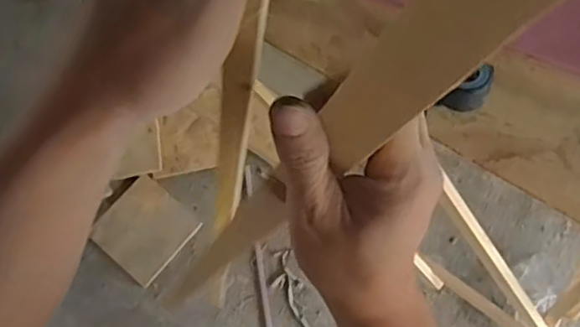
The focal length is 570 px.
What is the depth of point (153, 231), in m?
1.48
